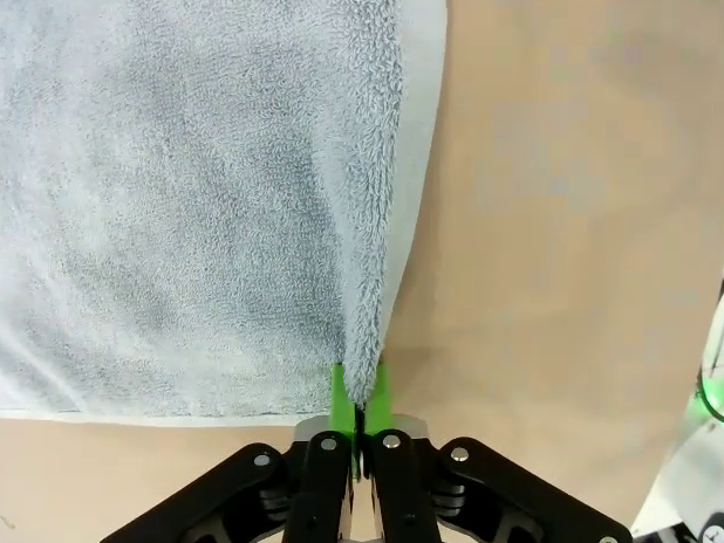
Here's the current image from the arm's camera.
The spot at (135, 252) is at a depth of 5.6 inches.
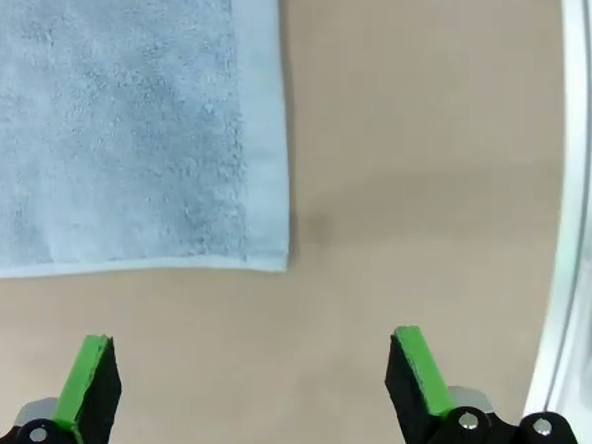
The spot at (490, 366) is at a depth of 9.8 inches.
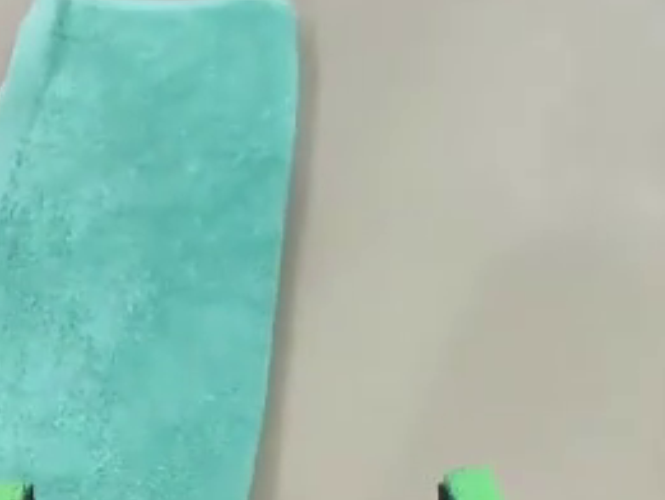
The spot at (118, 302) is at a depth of 18.2 inches.
